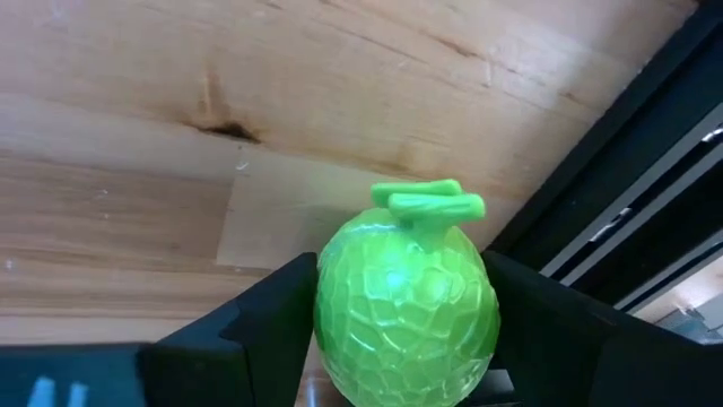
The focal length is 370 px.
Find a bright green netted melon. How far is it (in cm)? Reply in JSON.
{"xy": [408, 305], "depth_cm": 7.7}
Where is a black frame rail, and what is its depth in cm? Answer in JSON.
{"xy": [633, 226], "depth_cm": 10.5}
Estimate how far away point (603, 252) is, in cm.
11.2
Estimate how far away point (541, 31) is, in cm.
8.0
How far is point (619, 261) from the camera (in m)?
0.142
